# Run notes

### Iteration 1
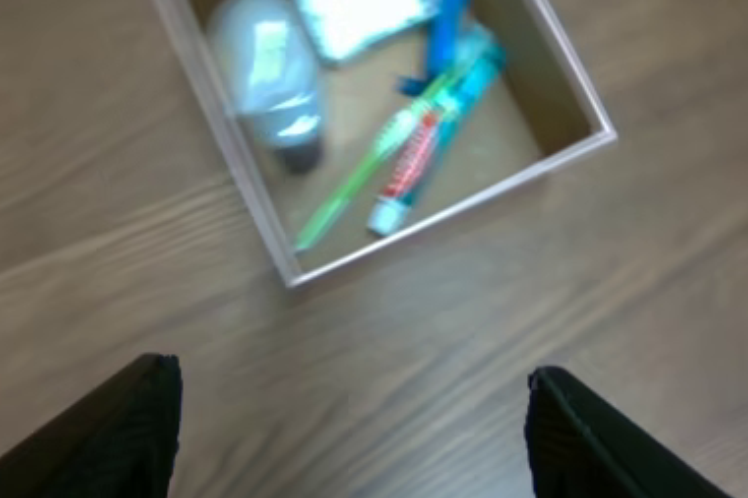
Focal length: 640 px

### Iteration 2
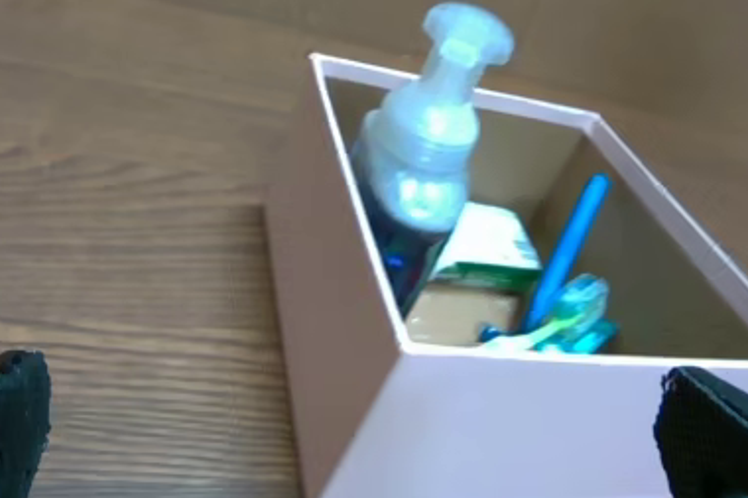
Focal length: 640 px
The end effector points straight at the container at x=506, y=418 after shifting 5.5cm right and 10.2cm down.
